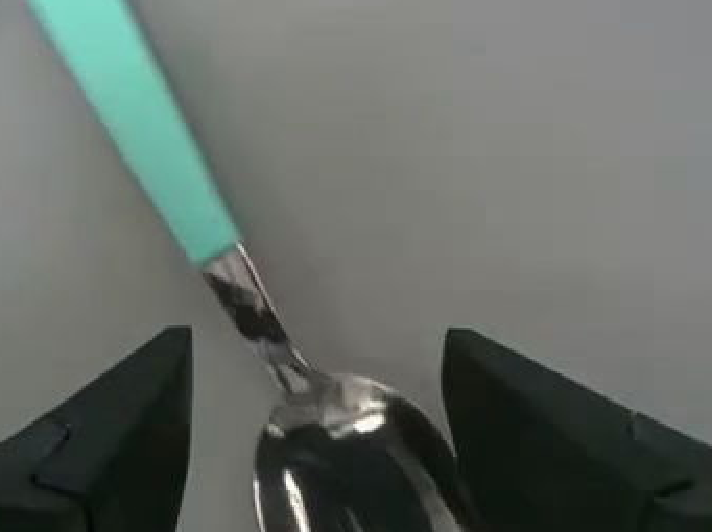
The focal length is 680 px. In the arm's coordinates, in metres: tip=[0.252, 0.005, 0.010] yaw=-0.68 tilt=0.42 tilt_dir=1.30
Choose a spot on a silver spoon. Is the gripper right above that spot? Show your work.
Silver spoon: at (366, 520)
Where the gripper would land: (329, 343)
Offset right in the image ≈ 0.007 m
Offset up in the image ≈ -0.028 m
Image right, in the arm's axes = (cos(yaw), sin(yaw)) = (cos(-0.68), sin(-0.68)) = (0.778, -0.629)
Image up, in the arm's axes = (-sin(yaw), cos(yaw)) = (0.629, 0.778)
Move = offset right × image right + offset up × image up = 0.007 × (0.778, -0.629) + (-0.028) × (0.629, 0.778) = (-0.012, -0.026) m
Goal = tip + move = (0.252, 0.005) + (-0.012, -0.026) = (0.240, -0.021) m
Length of the move = √((-0.012)² + (-0.026)²) = 0.029 m
Lined up (within 0.02 m)? 0.029 ≥ 0.02, so no
